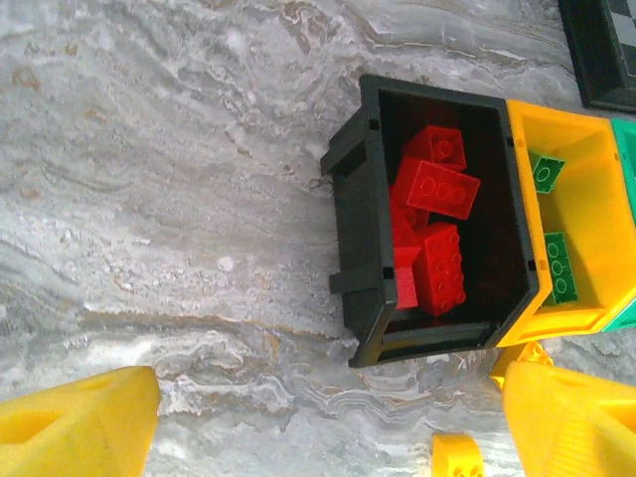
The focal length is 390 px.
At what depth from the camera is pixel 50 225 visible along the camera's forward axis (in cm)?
22.8

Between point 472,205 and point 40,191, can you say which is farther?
point 472,205

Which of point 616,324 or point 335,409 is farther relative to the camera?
point 616,324

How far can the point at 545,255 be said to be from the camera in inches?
10.41

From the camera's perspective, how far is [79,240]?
232mm

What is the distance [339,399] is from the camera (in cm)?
27.4

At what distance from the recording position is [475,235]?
298mm

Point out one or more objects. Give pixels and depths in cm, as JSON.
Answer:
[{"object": "black bin", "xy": [360, 199], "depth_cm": 25.4}, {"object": "yellow-orange bin", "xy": [588, 139], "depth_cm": 33.3}]

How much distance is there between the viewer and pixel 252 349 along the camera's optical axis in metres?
0.258

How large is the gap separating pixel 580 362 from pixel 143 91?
0.442 meters

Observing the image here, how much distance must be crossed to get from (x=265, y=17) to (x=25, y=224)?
230 mm

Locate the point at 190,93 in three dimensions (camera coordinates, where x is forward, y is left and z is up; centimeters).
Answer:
(27.7, 9.5, 10.4)

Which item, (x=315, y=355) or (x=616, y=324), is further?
(x=616, y=324)

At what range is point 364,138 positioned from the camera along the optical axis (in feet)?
0.773

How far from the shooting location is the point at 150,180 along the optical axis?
0.836 ft

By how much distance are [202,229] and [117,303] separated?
6.8 cm

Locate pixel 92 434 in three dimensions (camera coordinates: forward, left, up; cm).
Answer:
(7.0, 4.1, -3.5)

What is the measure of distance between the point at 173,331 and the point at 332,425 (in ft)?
0.411
